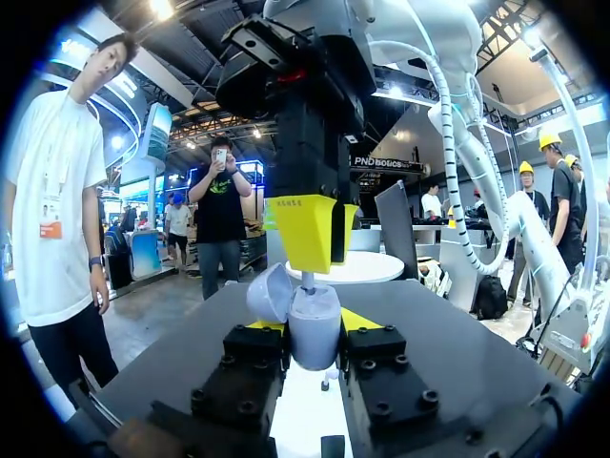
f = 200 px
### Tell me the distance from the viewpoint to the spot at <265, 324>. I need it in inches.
3.6 in

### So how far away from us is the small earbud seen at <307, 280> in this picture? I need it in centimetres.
9.9 cm

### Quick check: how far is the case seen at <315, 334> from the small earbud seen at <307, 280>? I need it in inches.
1.1 in

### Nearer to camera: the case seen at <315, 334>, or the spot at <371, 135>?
The case seen at <315, 334>

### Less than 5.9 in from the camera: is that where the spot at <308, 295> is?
Yes

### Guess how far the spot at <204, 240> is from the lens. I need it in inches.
52.8 in

